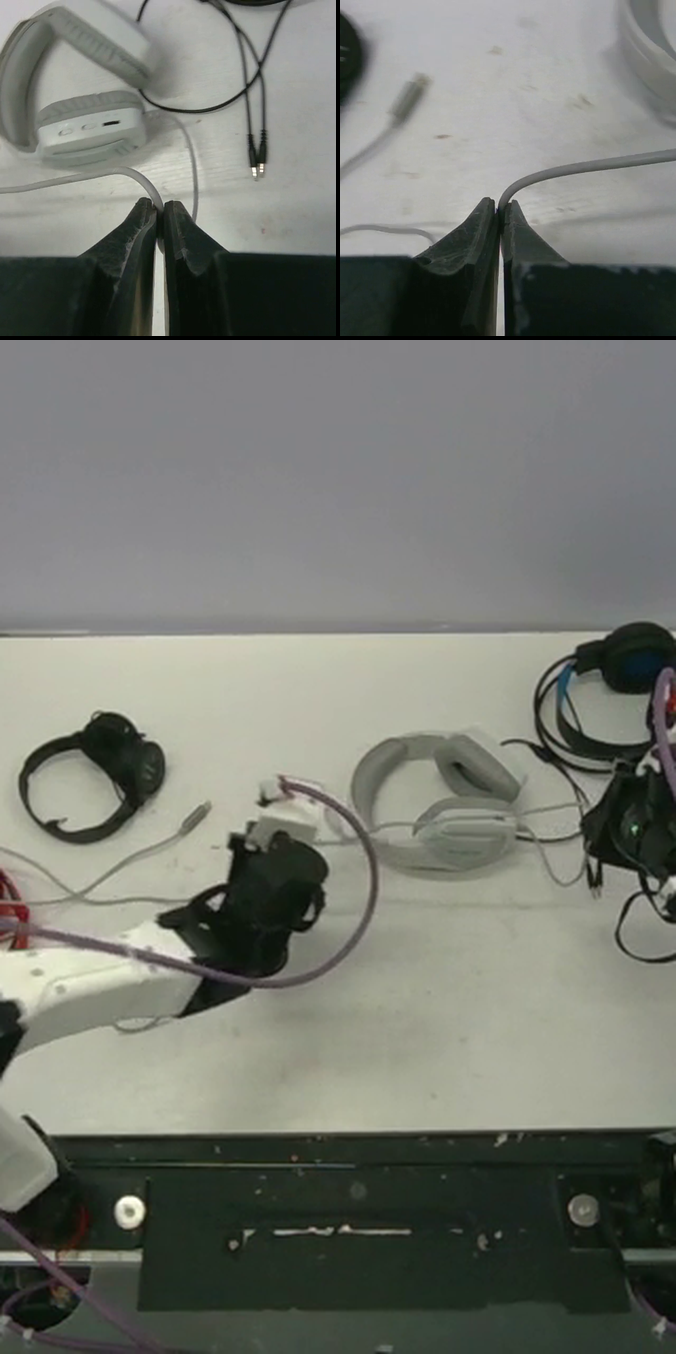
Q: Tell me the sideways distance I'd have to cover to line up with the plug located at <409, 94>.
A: 90 millimeters left or so.
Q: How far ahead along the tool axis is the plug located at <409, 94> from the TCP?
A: 147 millimeters from the fingertips.
